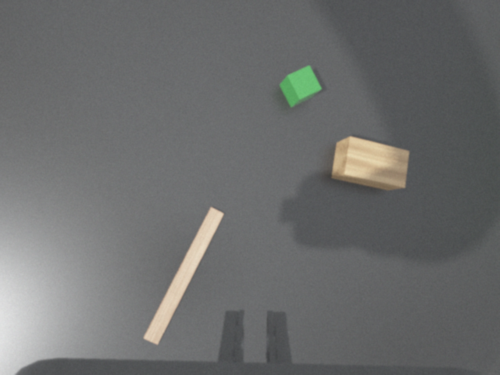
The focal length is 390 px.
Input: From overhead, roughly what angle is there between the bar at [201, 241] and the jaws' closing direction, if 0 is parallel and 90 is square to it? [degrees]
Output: 64
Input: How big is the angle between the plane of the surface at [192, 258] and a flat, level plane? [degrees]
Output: 0
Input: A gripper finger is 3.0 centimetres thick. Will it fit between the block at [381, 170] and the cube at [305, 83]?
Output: yes
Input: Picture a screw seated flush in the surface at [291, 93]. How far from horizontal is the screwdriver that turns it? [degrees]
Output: 0
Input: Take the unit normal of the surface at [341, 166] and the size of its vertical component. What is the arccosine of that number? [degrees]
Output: 90
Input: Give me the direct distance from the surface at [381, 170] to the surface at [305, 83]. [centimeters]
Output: 9.7
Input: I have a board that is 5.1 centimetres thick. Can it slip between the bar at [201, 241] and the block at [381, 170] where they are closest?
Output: yes
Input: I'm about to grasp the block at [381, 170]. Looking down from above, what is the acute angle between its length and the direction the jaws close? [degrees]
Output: 9
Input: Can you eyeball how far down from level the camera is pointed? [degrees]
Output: 76
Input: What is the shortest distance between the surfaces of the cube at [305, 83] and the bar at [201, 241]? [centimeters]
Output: 11.1
